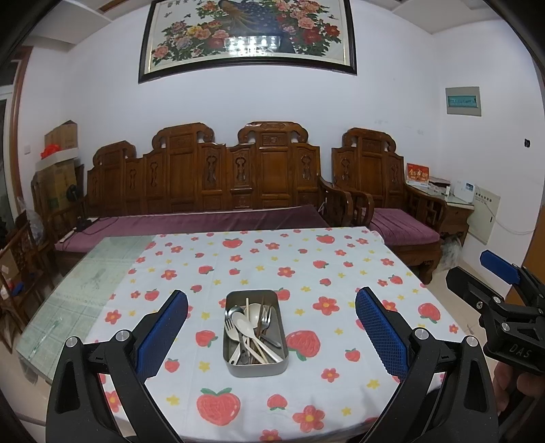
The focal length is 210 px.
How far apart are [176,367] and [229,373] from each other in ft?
0.377

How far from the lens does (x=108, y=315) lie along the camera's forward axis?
16.74 inches

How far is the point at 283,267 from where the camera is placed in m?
0.679

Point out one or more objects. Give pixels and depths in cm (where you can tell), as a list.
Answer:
- metal spoon (233,310)
- table (341,266): 67.9 cm
- steel rectangular tin (254,367): 31.6 cm
- armchair (402,228): 114.1 cm
- bare green glass strip (85,283)

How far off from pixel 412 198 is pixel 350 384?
163.0 cm

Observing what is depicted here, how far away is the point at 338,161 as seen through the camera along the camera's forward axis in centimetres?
151.6

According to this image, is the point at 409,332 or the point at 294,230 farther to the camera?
the point at 294,230

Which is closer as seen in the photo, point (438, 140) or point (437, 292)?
point (437, 292)

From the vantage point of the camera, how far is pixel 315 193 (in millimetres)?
1539

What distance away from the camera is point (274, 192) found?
152.1cm

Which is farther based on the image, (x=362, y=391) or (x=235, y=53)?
(x=235, y=53)

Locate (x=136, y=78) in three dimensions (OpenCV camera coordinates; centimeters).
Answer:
(-114.9, -129.5, 112.9)

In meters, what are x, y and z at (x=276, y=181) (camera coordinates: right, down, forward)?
(0.029, -0.367, 1.511)

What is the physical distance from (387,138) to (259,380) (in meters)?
1.861

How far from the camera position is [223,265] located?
68.7 cm

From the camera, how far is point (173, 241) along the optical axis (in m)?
0.830

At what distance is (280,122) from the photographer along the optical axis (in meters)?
1.410

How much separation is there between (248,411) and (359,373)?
0.749 ft
